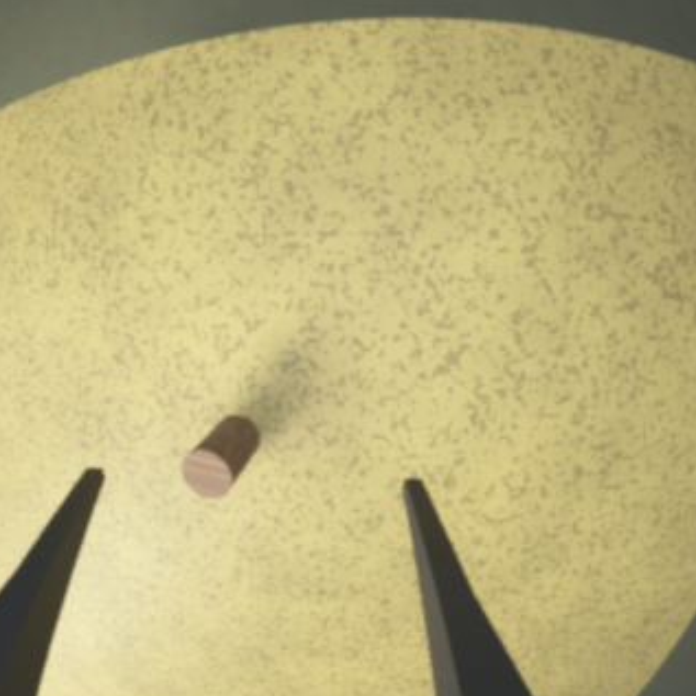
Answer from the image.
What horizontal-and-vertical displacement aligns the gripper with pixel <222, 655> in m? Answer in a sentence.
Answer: Lining up the fingers on pixel <222, 655> means moving them 0.037 m left and 0.222 m down.
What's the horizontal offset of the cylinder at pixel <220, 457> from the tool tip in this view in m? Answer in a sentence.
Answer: The left/right gap between the gripper fingers and the cylinder at pixel <220, 457> measures 0.015 m left.
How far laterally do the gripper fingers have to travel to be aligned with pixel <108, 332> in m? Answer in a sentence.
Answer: The horizontal offset in the image from the tool tip to pixel <108, 332> is 0.083 m left.
